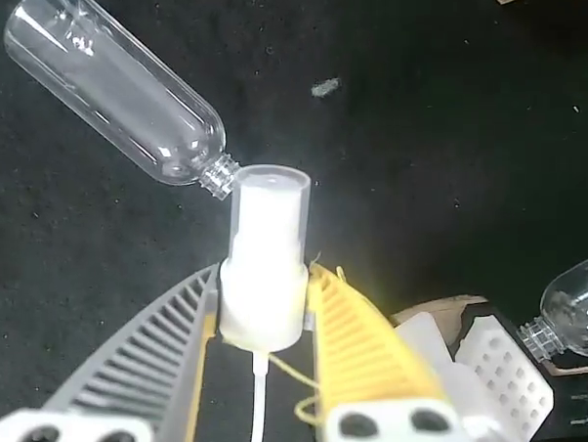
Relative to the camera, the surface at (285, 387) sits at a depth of 26.6 centimeters.
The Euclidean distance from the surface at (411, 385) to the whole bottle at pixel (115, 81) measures 16.8 centimeters.
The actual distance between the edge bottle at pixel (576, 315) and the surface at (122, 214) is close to 23.1 centimeters.
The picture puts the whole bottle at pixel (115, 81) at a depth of 18.8 centimeters.
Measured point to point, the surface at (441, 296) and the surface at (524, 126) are 9.3 centimeters apart.
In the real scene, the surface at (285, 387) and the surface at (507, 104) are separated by 19.3 centimeters, point to point.
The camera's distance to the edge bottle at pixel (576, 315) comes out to 20.8 centimeters.
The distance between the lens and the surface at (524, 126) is 21.0 centimeters.
